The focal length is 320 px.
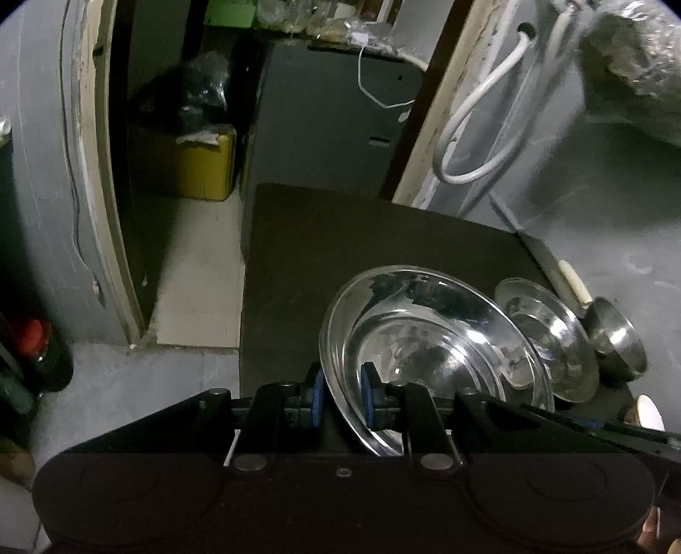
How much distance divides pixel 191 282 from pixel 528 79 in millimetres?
1271

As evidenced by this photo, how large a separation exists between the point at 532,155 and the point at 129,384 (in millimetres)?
1245

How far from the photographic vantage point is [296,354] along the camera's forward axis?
215 mm

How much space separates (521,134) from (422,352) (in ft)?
1.888

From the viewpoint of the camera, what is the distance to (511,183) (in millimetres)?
566

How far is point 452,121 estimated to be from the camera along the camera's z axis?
441 mm

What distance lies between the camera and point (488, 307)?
21.2cm

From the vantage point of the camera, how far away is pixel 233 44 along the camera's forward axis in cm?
122.1

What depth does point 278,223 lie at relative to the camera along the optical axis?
30.8 centimetres

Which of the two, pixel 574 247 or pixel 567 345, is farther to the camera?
pixel 574 247

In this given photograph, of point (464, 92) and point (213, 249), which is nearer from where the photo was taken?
point (464, 92)

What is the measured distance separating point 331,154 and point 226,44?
1.062 meters

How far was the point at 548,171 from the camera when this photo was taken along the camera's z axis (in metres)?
0.470

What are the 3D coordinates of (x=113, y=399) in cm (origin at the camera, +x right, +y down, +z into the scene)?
(-72.8, 34.0, 76.4)

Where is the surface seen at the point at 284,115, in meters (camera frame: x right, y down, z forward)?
(-0.182, -0.537, 0.849)

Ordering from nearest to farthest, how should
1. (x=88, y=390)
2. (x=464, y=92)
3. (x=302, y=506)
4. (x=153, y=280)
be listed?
(x=302, y=506)
(x=464, y=92)
(x=88, y=390)
(x=153, y=280)

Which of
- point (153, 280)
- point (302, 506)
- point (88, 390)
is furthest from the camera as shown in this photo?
point (153, 280)

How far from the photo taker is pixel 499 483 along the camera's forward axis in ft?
0.158

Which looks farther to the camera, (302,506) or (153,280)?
(153,280)

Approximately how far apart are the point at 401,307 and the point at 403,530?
175 millimetres

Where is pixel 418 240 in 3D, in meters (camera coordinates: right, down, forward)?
(0.086, -0.060, 0.361)

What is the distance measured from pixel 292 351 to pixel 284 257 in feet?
0.316

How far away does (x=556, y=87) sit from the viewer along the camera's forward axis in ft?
1.342
